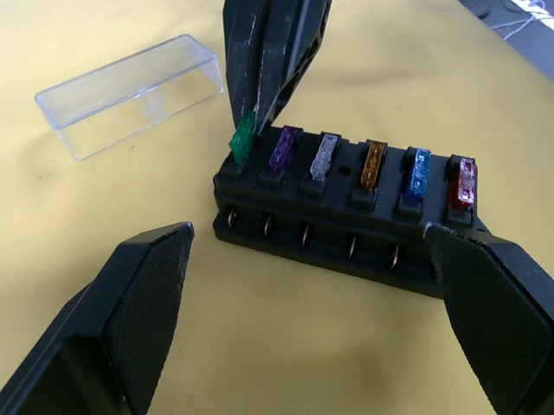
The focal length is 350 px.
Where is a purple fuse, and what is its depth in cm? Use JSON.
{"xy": [281, 157], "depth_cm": 12.5}
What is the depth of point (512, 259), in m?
0.07
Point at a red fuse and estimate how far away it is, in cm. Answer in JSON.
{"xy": [462, 183], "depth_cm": 11.6}
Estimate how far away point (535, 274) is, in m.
0.07
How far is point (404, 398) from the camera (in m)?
0.10
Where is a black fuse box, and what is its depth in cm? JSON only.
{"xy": [330, 224], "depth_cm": 12.1}
